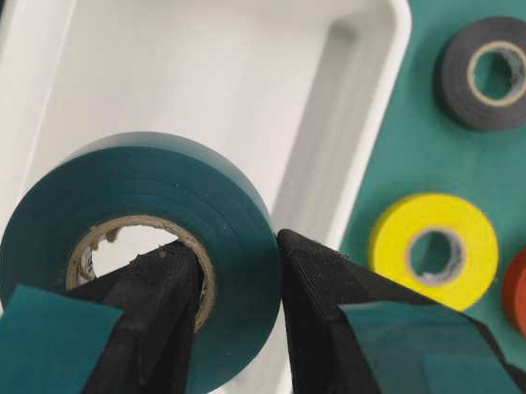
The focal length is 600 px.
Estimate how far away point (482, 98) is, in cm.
35.9
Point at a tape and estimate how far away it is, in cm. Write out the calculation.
Pixel: (419, 215)
Endpoints: (380, 217), (495, 271)
Apparent span = sqrt((495 - 380)^2 + (271 - 217)^2) = 127 px
Real span: about 7.8 cm
Depth = focal length * real span / apparent span = 600 * 7.8 / 127 = 36.9 cm
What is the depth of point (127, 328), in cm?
8.8
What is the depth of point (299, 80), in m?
0.381
